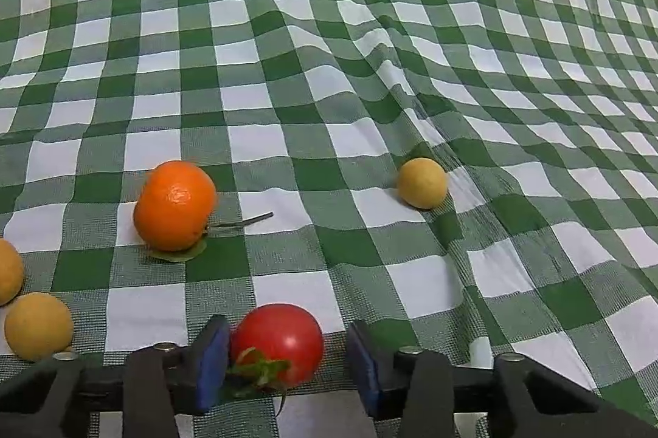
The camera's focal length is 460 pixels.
1. width of the red tomato?
27 mm
2. Based on this photo, what's the distance between the green-and-white checked cloth near (289, 6) and the small yellow fruit near (39, 327)?
(A) 336 mm
(B) 161 mm
A
